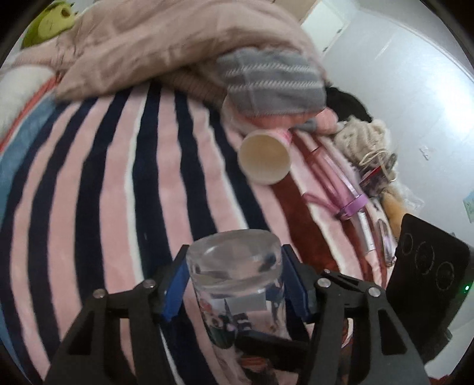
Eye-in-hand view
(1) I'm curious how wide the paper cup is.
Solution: 8.0 cm
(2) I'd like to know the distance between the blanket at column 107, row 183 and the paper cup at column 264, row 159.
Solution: 22.0 cm
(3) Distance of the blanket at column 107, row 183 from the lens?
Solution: 17.7 cm
